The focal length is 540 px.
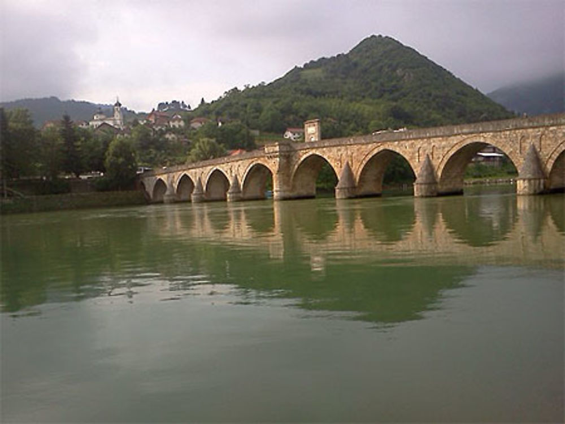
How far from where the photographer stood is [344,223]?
58.3 ft

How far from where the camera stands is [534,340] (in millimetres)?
4773

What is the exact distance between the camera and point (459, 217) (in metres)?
17.6

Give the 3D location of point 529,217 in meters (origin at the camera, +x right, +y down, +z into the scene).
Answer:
(7.39, 0.15, 16.09)

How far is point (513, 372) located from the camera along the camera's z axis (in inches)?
161

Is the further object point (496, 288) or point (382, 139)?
point (382, 139)

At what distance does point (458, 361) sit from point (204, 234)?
13.3 metres

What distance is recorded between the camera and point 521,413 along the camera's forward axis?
135 inches

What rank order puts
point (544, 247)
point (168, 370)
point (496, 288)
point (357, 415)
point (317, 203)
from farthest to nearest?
point (317, 203) → point (544, 247) → point (496, 288) → point (168, 370) → point (357, 415)

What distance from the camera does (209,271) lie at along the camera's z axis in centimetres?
952

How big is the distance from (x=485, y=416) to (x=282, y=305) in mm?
3491

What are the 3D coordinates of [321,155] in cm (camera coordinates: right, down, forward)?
(302, -442, 4206)

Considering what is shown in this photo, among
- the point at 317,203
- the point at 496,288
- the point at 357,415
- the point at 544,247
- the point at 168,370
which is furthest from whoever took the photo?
the point at 317,203

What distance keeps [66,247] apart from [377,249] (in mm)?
9348

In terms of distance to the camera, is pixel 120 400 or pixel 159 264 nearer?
pixel 120 400

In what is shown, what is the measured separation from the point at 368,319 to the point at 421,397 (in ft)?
6.55

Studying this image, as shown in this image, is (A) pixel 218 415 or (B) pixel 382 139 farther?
(B) pixel 382 139

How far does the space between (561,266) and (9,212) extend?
5143 centimetres

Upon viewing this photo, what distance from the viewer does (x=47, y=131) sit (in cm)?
6544

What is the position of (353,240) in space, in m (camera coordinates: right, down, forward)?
(1.68, 0.68, 12.72)

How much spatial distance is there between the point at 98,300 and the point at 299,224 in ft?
36.5

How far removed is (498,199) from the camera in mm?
27500

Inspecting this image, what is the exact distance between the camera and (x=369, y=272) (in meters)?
8.33
